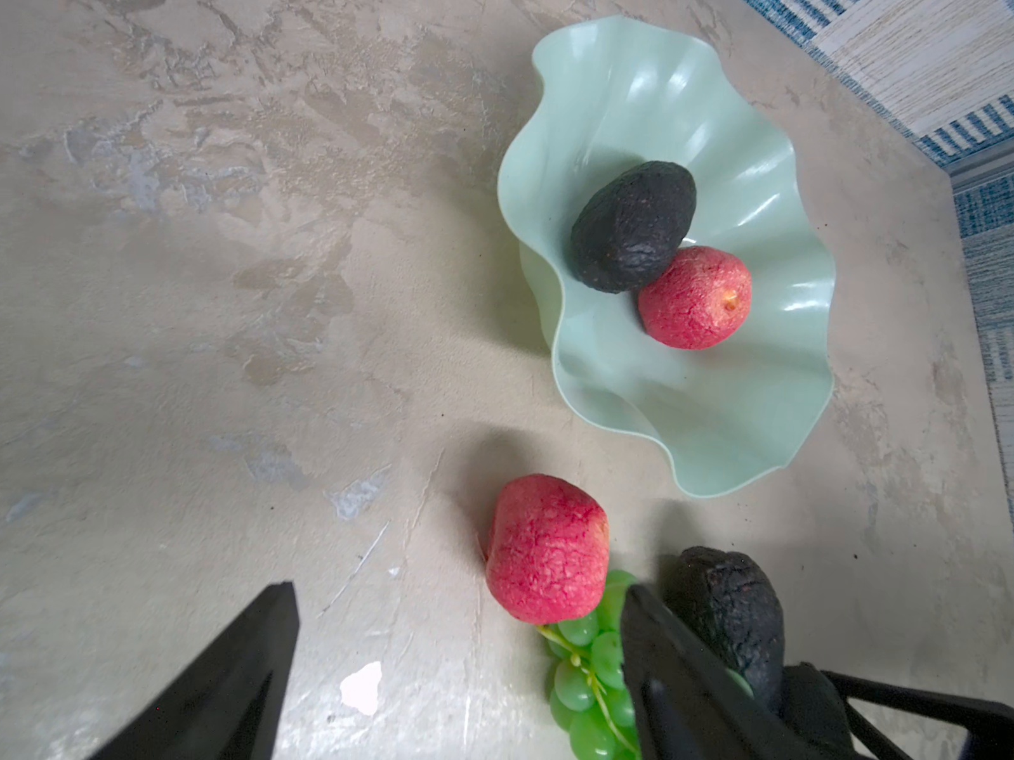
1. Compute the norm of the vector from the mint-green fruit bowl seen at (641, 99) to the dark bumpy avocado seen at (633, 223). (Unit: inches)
roughly 3.2 in
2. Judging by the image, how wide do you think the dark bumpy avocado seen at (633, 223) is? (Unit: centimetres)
roughly 5.3 cm
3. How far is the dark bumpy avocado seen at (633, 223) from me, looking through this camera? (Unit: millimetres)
roughly 218 mm
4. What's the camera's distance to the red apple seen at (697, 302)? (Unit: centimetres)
roughly 23.4 cm
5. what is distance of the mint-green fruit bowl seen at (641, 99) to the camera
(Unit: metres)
roughly 0.244 m
